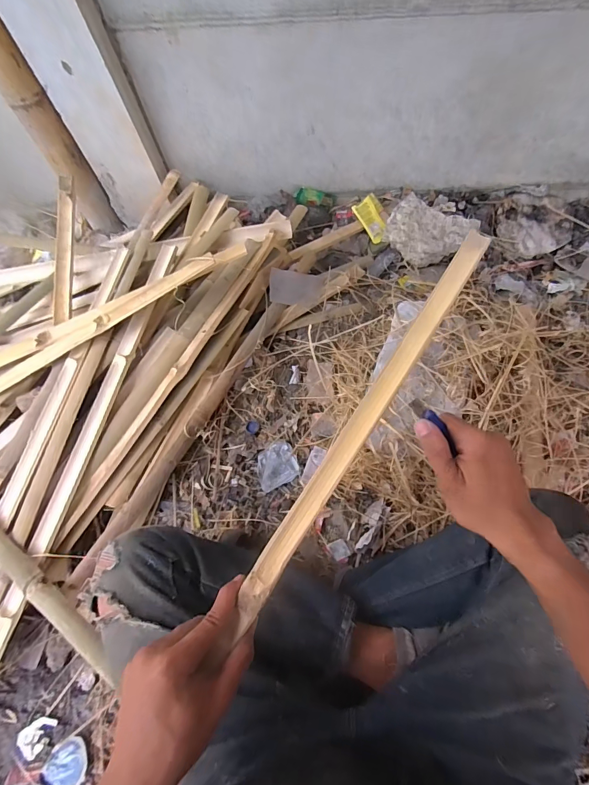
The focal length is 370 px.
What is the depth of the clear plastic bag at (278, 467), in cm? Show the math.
Endpoints: (257, 474), (296, 457)
Physical size ≈ 9.0 cm
Size in the image = √((296 - 257)² + (474 - 457)²) = 43 px
Depth = focal length × physical size / size in the image = 370 × 9.0 / 43 = 77.4 cm
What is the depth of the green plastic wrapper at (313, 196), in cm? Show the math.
Endpoints: (294, 194), (333, 201)
Physical size ≈ 12.2 cm
Size in the image = √((333 - 294)² + (201 - 194)²) = 40 px
Depth = focal length × physical size / size in the image = 370 × 12.2 / 40 = 112.8 cm
